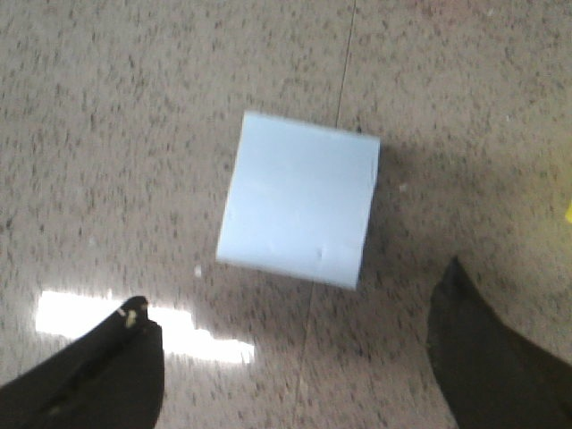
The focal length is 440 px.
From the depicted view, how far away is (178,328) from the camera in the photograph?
0.762 ft

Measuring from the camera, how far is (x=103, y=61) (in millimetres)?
247

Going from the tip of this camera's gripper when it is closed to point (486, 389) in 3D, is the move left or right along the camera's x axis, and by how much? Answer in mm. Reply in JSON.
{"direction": "right", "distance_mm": 36}

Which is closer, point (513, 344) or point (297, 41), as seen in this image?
point (513, 344)

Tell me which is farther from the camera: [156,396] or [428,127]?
[428,127]

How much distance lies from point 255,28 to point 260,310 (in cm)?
15.9

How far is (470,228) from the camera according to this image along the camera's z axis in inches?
9.57

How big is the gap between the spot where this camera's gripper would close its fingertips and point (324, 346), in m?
0.126

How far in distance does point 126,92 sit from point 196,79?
1.53 inches

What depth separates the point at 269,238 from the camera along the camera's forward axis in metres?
0.182

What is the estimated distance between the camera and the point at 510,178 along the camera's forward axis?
0.247m

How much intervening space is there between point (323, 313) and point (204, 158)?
10.7 cm

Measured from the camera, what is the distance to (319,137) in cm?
18.9

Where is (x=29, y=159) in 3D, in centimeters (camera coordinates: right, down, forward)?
(-13.5, -2.4, 23.7)

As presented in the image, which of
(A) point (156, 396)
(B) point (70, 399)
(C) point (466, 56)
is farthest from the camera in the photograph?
(C) point (466, 56)

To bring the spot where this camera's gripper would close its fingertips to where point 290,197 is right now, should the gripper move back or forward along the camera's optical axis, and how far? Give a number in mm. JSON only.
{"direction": "forward", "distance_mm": 68}

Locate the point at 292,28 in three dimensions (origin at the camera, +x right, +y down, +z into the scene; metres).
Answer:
(0.005, -0.101, 0.255)

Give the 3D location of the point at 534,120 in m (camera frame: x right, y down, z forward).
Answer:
(0.143, -0.048, 0.252)

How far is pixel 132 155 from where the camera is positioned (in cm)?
24.1

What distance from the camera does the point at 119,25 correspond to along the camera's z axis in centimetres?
25.0

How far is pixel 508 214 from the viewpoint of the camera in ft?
0.802

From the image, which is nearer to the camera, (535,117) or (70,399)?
(70,399)

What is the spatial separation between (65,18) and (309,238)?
190mm

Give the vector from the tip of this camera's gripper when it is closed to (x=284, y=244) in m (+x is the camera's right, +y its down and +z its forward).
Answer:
(-0.002, -0.015, 0.065)

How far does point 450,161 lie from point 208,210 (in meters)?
0.137

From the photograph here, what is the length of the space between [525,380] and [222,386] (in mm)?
184

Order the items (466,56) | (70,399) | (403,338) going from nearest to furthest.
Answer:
1. (70,399)
2. (403,338)
3. (466,56)
